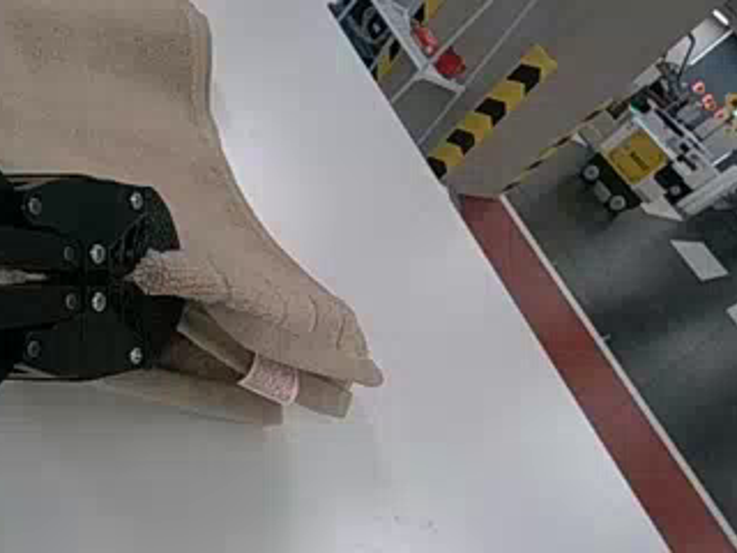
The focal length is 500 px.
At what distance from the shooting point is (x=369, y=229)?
45.3cm

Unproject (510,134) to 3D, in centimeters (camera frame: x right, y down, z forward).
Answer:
(68.3, -68.6, 243.1)

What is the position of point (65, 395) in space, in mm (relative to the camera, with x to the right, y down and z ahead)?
(-140, 55, 226)

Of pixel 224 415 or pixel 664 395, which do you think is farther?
pixel 664 395

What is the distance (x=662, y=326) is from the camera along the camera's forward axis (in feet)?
12.712

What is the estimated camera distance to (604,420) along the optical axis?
247.6 centimetres

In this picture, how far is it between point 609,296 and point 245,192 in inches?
141.91

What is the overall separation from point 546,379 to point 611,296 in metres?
3.437

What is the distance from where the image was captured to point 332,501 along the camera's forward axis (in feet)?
0.910

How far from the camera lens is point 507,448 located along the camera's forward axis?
39.4cm

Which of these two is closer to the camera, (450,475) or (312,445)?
(312,445)

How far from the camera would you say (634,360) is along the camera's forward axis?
10.294 feet

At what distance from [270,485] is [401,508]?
0.088 metres

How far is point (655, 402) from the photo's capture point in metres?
2.960

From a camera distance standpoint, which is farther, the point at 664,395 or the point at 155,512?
the point at 664,395

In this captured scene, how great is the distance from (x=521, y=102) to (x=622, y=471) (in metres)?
1.735

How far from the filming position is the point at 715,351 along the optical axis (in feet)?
14.315

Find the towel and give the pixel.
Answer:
[88,88]
